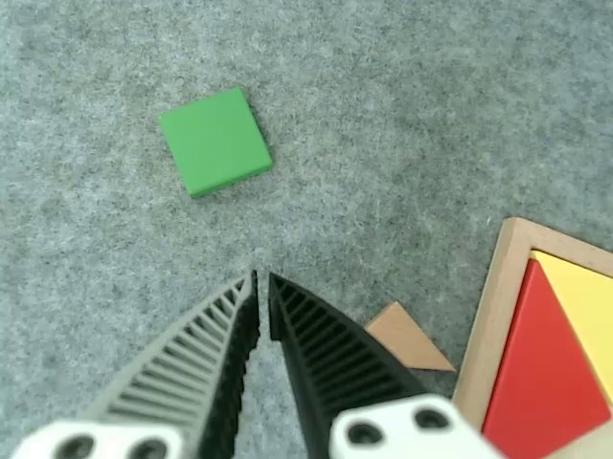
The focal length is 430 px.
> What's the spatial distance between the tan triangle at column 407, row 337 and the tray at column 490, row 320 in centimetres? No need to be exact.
Around 3 cm
